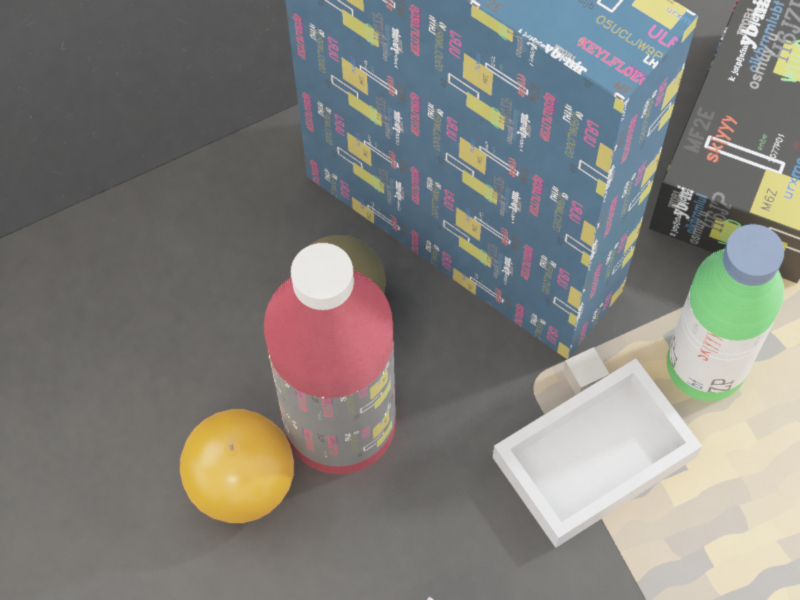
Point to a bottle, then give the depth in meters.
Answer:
(727, 315), 0.897 meters

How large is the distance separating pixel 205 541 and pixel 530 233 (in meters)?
0.26

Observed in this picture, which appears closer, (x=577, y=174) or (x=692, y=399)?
(x=577, y=174)

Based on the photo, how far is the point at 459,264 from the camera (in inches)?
39.80

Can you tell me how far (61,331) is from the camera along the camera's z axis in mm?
1025

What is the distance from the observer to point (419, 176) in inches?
37.36

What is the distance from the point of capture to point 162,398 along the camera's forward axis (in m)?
1.01

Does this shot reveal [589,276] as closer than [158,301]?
Yes

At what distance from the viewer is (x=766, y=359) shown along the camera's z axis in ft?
3.32

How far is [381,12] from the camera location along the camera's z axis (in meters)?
0.82

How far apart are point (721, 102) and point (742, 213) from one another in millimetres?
75

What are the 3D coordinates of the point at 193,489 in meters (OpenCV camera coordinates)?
(-0.117, 0.107, 0.936)

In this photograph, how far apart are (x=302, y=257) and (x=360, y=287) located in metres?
0.04

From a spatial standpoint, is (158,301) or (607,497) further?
(158,301)

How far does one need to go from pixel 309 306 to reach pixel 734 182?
31.3cm

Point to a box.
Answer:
[496, 137]

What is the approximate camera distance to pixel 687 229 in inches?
40.55

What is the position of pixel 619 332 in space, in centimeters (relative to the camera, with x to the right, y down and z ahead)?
(13.6, 2.0, 102.2)

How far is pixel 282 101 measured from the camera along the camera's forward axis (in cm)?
138.7
